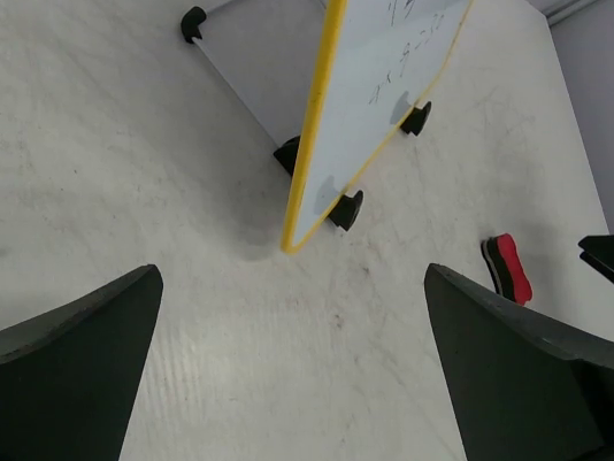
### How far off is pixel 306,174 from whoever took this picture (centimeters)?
21.5 centimeters

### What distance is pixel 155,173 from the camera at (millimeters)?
249 millimeters

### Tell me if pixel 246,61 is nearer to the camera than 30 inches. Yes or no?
yes

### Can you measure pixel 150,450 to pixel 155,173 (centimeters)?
14.1 centimeters

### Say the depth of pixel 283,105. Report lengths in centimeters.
32.8 centimeters

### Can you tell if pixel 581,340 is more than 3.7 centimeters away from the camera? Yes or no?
yes

